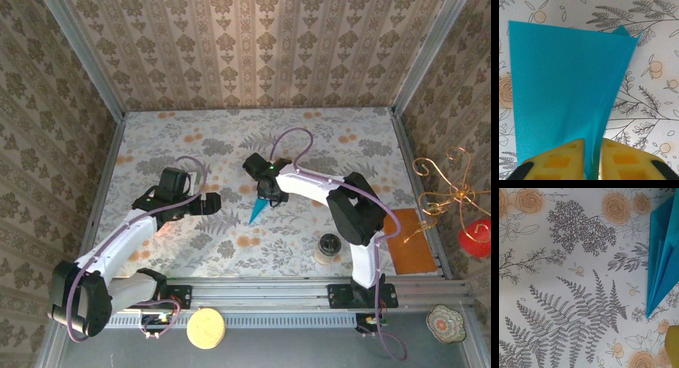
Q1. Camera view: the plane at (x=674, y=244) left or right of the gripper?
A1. right

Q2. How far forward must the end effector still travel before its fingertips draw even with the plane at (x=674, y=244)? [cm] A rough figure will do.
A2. 16 centimeters

